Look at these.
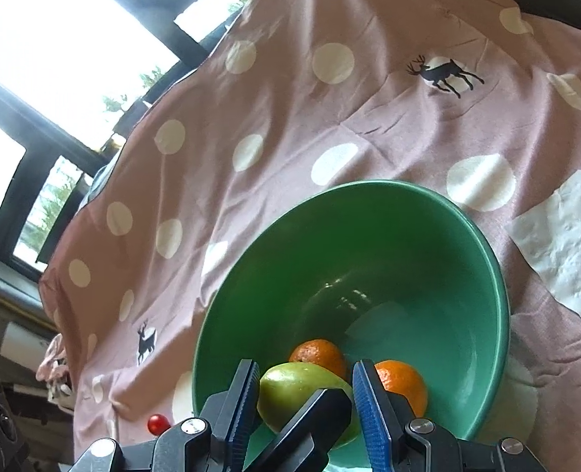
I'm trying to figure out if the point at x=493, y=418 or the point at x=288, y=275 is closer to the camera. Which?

The point at x=493, y=418 sits closer.

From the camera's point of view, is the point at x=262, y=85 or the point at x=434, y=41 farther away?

The point at x=262, y=85, by depth.

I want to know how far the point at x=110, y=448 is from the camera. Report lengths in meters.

0.055 m.

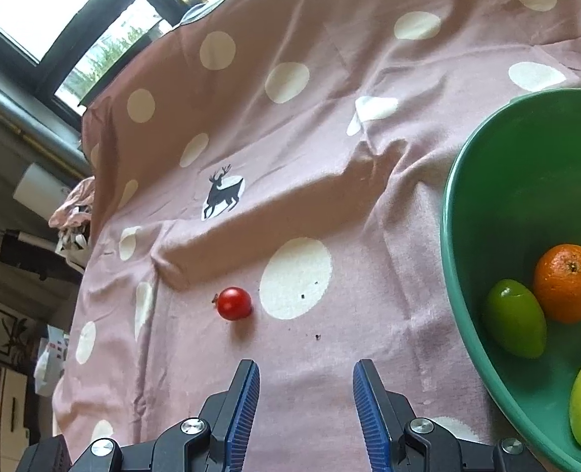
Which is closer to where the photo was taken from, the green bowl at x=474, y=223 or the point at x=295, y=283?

The closer one is the green bowl at x=474, y=223.

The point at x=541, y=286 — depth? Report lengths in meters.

0.120 m.

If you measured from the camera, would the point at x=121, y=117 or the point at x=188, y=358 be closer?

The point at x=188, y=358 is closest.

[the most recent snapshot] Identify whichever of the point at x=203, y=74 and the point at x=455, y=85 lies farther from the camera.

The point at x=203, y=74 sits farther back.

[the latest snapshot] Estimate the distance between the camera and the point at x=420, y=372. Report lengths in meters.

Estimated at 0.140 m.

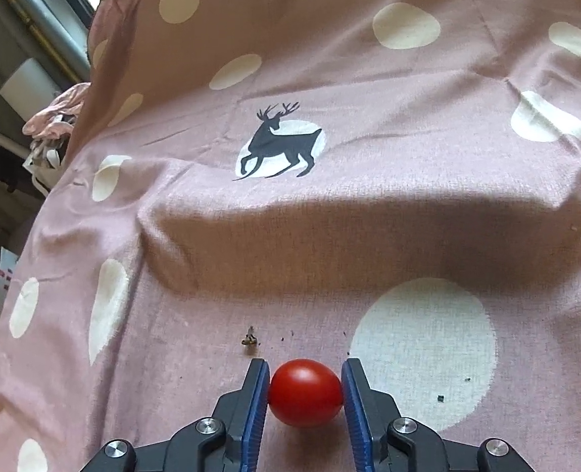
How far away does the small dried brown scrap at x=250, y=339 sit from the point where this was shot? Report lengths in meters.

Roughly 0.146 m.

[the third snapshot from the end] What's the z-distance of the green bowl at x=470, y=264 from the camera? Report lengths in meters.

Approximately 0.144 m.

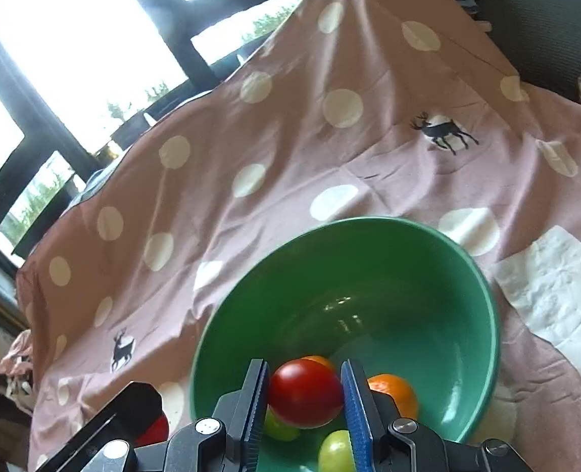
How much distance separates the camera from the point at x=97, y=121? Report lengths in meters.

It's 1.066 m away.

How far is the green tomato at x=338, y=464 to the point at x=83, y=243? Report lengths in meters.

Around 0.646 m, point to point.

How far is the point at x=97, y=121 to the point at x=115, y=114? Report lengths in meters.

Just about 0.081 m.

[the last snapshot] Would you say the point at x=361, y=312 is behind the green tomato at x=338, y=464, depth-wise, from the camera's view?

yep

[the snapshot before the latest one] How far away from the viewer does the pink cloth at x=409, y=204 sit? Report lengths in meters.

0.128 m or so.

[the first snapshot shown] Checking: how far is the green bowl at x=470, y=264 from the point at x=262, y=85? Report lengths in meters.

I get 0.455 m.

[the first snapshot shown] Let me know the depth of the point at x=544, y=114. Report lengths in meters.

0.203 m, roughly.

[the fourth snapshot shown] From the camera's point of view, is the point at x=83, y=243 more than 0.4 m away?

yep

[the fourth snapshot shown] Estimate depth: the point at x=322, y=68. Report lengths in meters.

Its depth is about 0.487 m.

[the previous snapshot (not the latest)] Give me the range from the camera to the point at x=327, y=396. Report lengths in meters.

0.100 m.

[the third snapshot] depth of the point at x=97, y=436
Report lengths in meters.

Somewhere near 0.115 m.

